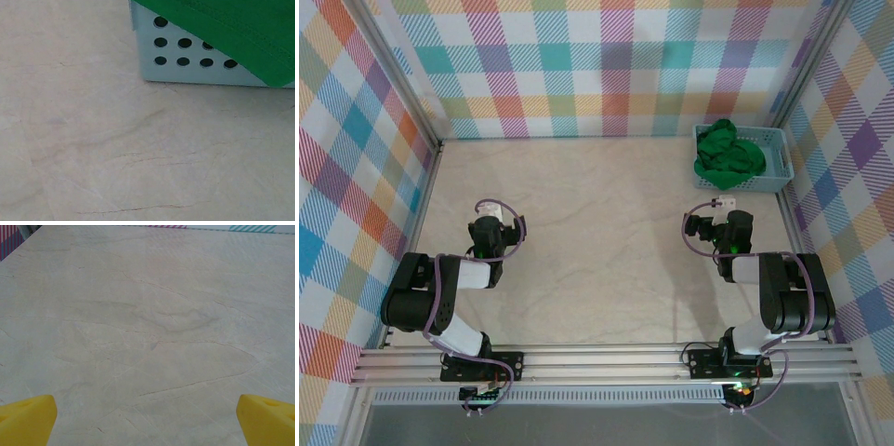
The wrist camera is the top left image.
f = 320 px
camera to the point at (x=6, y=33) distance pls
Reply in plain English.

Around 0.285 meters.

Looking at this photo, is the point at (x=18, y=42) farther from the camera than the point at (x=273, y=199)? Write 1 for yes and 0 for no.

1

Is the point at (x=2, y=128) more than 0.41 meters from where the picture was taken? Write 1 for yes and 0 for no.

0

What depth would a depth sensor at the camera report for the point at (x=273, y=116)? Reply in plain English.

About 0.213 meters from the camera.

What distance separates the point at (x=273, y=116) from the point at (x=18, y=42)? Reply in plain English.

roughly 0.216 meters

Tell me how far into the scene the point at (x=232, y=131) sits, measured from the camera. Reply in plain English.

The depth is 0.206 meters.

The point at (x=130, y=183) — depth? Reply in plain English.

0.182 meters or so.

